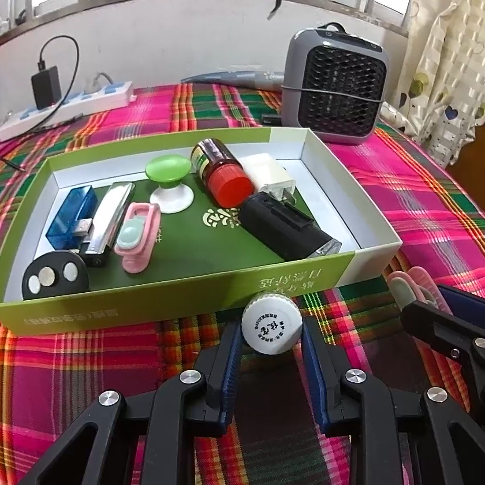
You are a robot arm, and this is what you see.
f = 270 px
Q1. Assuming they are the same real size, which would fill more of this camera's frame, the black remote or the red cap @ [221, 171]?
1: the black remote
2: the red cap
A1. 1: the black remote

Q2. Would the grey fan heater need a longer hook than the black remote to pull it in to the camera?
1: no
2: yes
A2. 2: yes

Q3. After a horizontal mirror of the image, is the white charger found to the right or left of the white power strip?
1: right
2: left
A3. 2: left

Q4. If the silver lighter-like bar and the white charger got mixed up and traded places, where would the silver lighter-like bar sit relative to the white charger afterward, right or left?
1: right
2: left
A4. 1: right

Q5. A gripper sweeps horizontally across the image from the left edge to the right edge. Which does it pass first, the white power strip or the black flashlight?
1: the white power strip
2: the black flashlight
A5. 1: the white power strip

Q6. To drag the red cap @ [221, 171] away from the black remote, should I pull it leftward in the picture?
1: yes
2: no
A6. 2: no

